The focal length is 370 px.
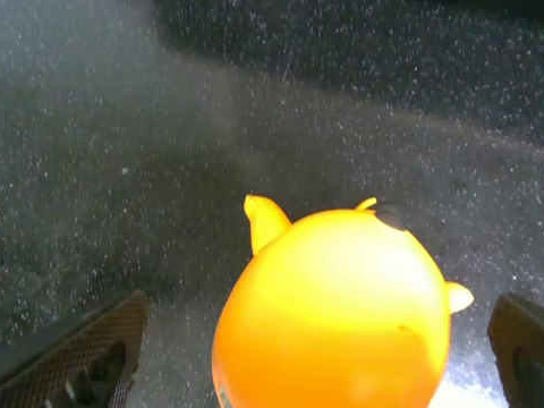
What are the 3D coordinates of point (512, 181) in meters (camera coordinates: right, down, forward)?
(0.140, -0.013, 0.204)

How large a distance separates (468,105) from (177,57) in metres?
0.20

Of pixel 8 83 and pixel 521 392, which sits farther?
pixel 8 83

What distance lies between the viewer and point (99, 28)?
0.900ft

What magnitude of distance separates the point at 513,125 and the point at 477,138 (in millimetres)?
24

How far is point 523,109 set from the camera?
0.697ft

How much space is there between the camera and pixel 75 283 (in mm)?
231

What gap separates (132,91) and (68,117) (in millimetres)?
48

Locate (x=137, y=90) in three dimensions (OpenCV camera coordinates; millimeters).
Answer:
(-91, -78, 257)

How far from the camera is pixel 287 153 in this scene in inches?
9.04

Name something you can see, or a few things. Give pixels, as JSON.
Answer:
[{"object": "orange round toy", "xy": [332, 299]}]

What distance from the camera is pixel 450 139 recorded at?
215 millimetres

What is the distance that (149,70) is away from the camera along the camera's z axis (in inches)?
10.21

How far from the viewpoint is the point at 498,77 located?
8.64 inches

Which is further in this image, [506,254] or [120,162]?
[120,162]

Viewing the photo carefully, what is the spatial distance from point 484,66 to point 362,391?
22.2cm

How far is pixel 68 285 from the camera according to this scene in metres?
0.23

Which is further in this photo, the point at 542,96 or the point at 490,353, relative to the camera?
the point at 542,96
